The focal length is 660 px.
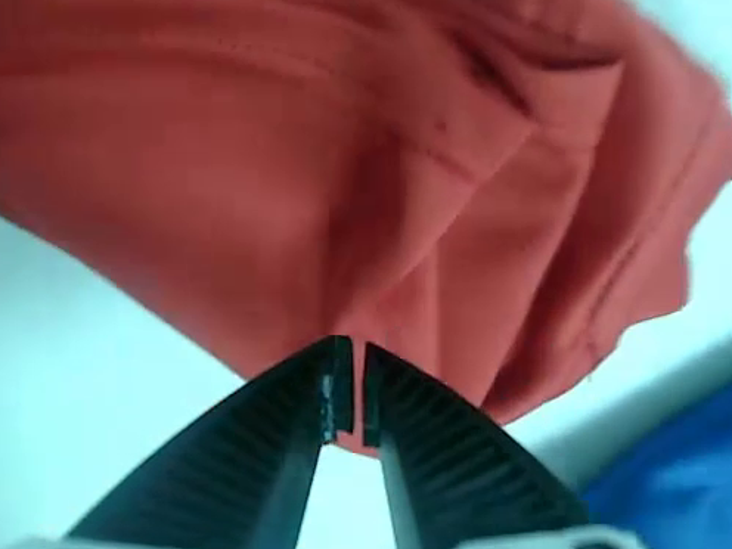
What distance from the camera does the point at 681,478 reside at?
0.162 metres

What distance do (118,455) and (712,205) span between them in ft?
0.557

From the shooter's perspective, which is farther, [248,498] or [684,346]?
[684,346]

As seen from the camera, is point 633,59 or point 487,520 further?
point 633,59

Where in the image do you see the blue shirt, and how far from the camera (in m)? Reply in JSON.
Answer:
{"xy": [731, 501], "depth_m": 0.159}

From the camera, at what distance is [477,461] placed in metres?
0.096

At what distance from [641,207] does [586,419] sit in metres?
0.067

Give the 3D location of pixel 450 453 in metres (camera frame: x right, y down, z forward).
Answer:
(0.013, 0.026, 0.098)

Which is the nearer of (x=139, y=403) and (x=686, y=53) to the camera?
(x=686, y=53)

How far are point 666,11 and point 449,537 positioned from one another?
11.2cm

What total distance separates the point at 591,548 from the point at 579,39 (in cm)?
9.5

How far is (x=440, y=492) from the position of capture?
0.090 m

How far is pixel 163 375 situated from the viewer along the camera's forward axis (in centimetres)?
18.1

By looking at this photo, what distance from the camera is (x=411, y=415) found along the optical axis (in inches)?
4.26

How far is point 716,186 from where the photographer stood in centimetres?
14.2

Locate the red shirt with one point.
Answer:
(275, 146)

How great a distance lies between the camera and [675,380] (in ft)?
0.559

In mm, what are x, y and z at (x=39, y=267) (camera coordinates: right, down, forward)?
(-81, -2, 168)

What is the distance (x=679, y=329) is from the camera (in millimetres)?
164
